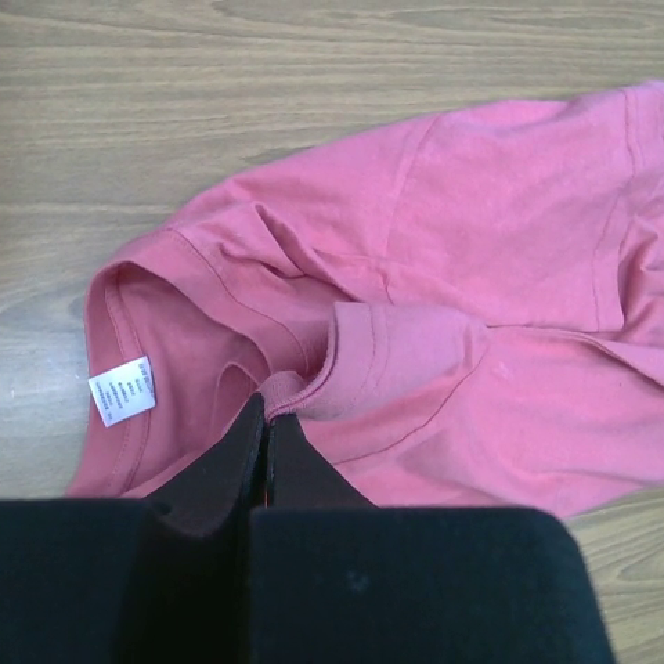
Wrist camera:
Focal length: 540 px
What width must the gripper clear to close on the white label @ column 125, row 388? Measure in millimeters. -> About 30 mm, judging by the image.
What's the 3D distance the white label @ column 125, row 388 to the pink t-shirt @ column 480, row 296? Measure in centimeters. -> Estimated: 21.0 cm.
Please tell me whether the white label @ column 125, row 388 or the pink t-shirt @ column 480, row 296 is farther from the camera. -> The pink t-shirt, I'd say.
